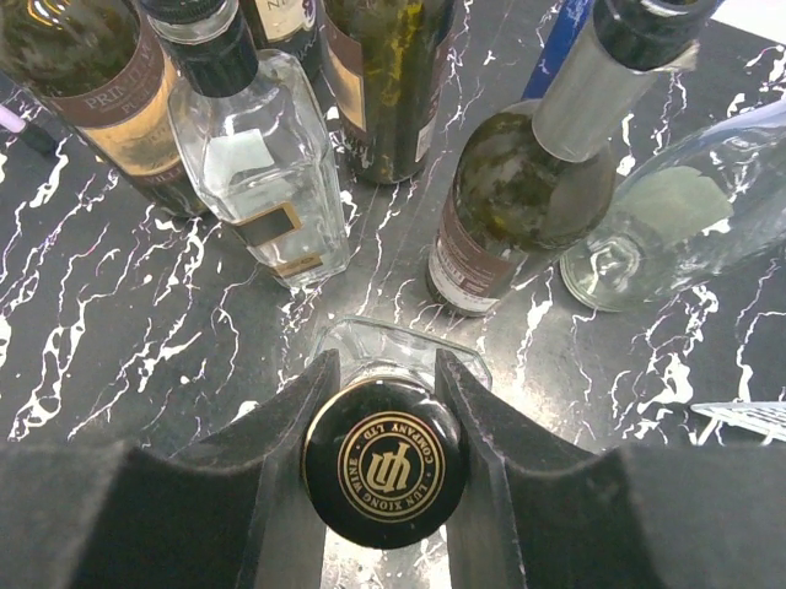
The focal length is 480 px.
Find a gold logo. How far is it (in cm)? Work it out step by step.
Location: (391, 459)
Edges: (391, 411), (391, 522)
Size in the image = 522 - 411 = 111 px
True size ≈ 2.2 cm
Distance from the camera = focal length · true size / size in the image = 480 · 2.2 / 111 = 9.5 cm
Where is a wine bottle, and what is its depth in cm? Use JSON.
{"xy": [386, 48], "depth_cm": 25.4}
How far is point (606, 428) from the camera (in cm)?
38.0
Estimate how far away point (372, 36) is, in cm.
24.7
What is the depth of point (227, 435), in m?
0.08
